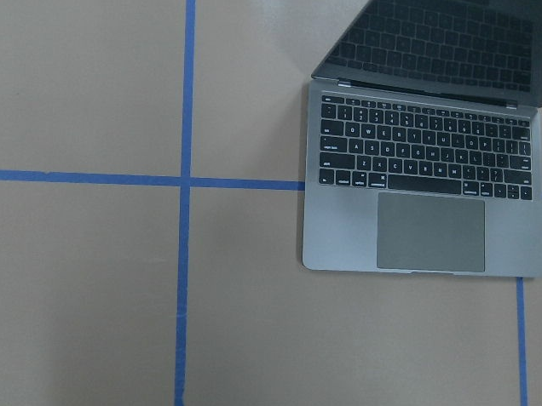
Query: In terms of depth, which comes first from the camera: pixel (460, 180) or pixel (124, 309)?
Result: pixel (124, 309)
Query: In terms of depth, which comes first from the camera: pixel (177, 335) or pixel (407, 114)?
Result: pixel (177, 335)
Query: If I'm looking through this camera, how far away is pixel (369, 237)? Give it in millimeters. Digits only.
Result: 442
